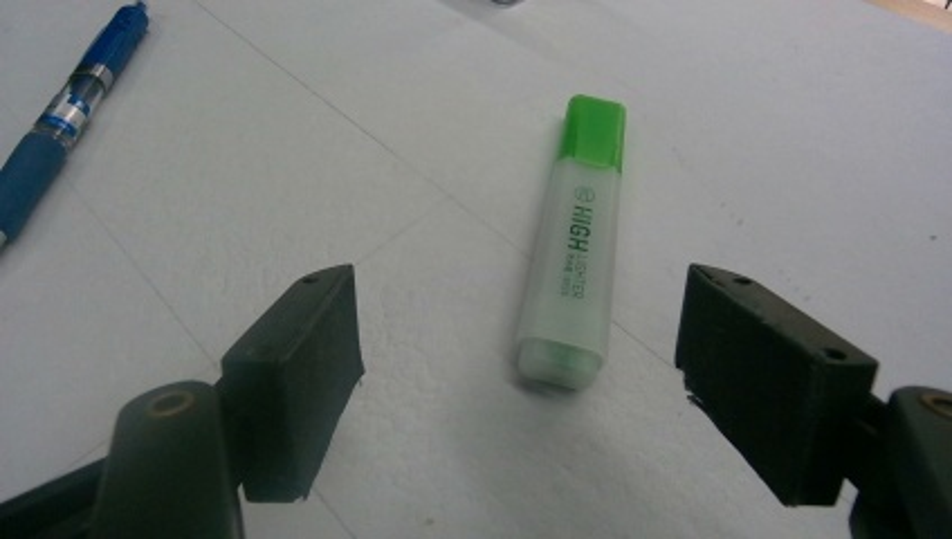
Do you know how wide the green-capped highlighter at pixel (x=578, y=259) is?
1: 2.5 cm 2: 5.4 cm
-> 1: 2.5 cm
